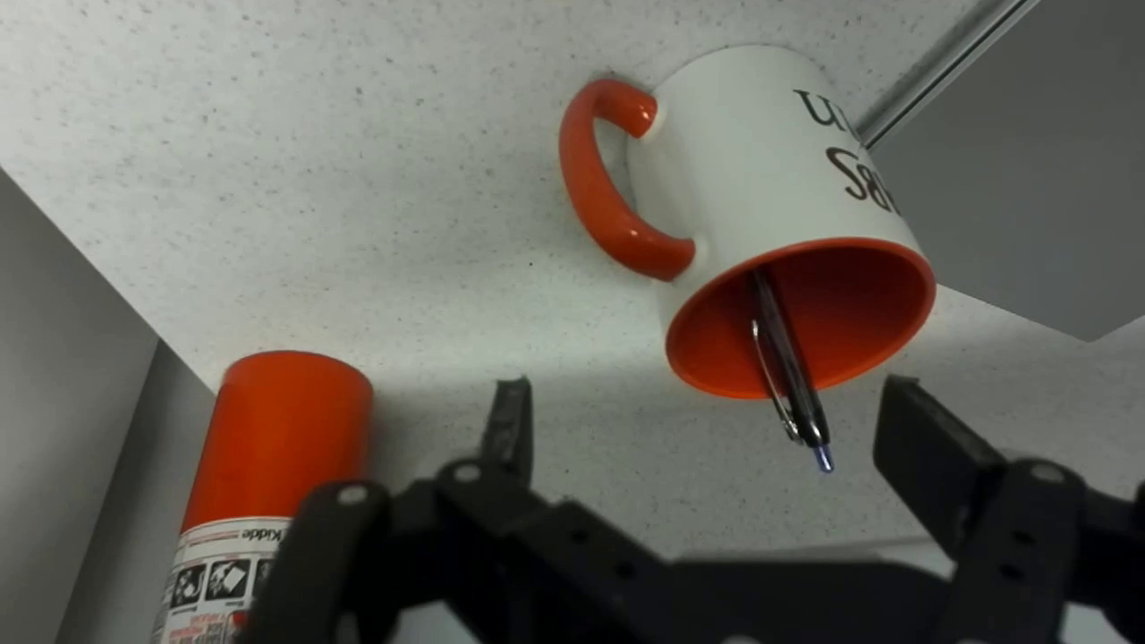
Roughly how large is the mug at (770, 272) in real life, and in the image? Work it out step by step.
Real size ~ 12.3 cm
Endpoints: (666, 80), (831, 385)
Size in the image = sqrt((831 - 666)**2 + (385 - 80)**2) = 347 px
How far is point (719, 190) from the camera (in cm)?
19.5
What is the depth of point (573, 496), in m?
0.406
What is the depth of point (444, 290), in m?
0.328
